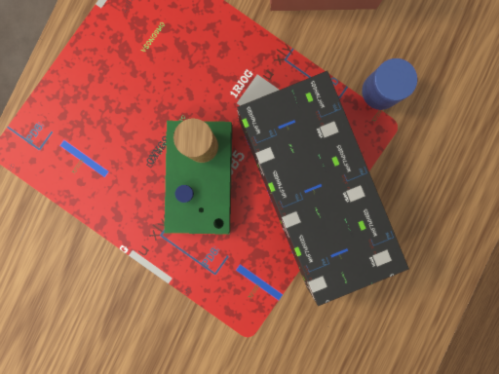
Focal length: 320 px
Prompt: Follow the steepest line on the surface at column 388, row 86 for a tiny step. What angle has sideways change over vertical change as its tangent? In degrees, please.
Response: 90

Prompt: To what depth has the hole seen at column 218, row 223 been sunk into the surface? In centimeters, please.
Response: 1.9

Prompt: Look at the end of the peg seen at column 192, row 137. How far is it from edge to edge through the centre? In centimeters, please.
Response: 3.4

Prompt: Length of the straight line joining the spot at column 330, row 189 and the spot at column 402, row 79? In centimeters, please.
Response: 13.7

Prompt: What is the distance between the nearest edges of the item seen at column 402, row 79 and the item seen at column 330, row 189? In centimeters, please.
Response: 4.8

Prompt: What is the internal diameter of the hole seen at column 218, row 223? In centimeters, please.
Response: 1.1

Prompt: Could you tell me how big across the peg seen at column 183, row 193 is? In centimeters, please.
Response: 1.8

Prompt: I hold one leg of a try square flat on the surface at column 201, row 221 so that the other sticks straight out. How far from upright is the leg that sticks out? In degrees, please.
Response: 0

